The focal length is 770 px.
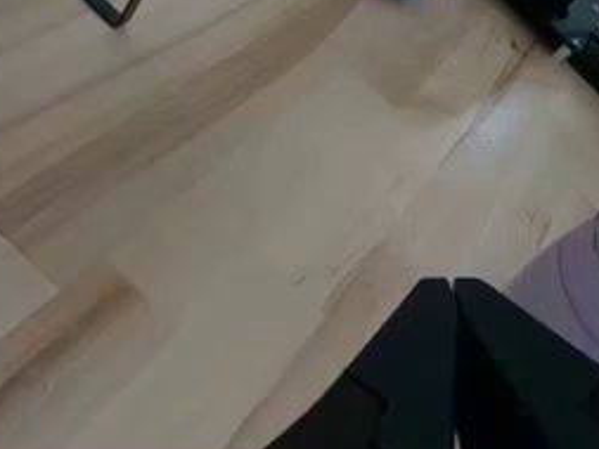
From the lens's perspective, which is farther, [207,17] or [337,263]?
[207,17]

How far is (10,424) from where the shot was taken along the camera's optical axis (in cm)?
29.9

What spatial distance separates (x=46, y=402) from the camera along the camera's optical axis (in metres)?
0.309

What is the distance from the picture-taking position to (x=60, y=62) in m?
0.393

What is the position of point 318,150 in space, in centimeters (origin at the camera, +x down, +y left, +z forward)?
(-4.5, -1.3, 46.2)

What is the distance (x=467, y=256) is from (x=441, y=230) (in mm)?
24

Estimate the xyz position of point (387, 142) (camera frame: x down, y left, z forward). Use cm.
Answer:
(-5.4, -5.9, 50.2)

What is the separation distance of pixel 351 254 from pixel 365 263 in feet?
0.033

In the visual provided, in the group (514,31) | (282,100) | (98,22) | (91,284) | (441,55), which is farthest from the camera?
(514,31)

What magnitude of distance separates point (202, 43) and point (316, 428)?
41.2 cm

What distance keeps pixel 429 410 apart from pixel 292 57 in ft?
1.457

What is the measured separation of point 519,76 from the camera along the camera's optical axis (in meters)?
0.650

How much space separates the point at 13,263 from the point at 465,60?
408 mm

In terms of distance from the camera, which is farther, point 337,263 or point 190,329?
point 337,263

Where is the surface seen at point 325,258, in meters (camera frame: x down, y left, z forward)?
(0.018, -0.015, 0.421)

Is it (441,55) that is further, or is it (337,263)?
(441,55)

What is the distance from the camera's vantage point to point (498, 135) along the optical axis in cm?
57.9

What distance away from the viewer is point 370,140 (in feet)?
1.622

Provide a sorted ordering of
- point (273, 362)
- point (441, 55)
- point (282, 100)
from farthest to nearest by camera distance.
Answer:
point (441, 55) > point (282, 100) > point (273, 362)

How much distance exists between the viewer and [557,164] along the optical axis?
606 mm

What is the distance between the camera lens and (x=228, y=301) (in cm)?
37.5

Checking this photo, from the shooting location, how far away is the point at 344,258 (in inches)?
16.88

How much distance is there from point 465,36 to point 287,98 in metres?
0.233
